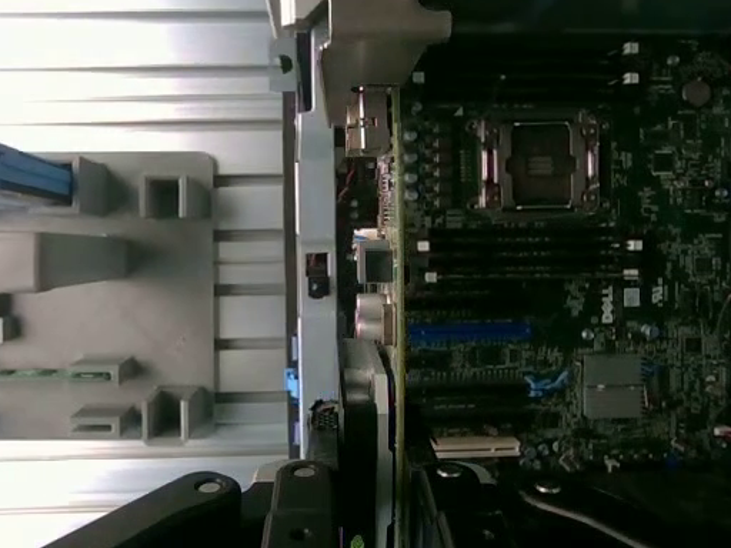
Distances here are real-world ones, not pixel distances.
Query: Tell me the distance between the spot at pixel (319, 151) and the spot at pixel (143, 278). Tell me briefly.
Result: About 0.215 metres apart.
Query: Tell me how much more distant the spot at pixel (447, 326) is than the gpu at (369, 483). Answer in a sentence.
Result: I'd say 0.268 metres.
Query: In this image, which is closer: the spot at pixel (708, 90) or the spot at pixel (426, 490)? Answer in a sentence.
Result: That's the spot at pixel (426, 490).
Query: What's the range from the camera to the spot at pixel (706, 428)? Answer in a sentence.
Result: The camera is 0.420 metres from the spot at pixel (706, 428).
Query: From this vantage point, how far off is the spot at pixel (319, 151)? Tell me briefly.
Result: Looks like 0.245 metres.
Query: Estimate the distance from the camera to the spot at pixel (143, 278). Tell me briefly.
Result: 0.399 metres.
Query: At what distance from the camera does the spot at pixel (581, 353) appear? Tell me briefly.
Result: 0.410 metres from the camera.
